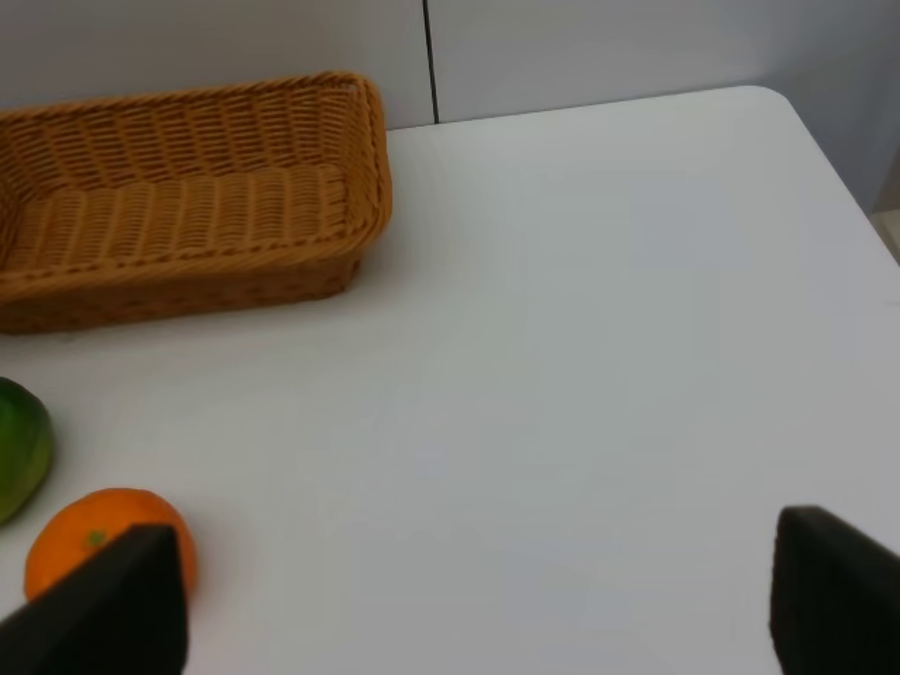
* **the orange-tan basket at pixel (198, 274) distance (gripper tips) (cm):** 39.9
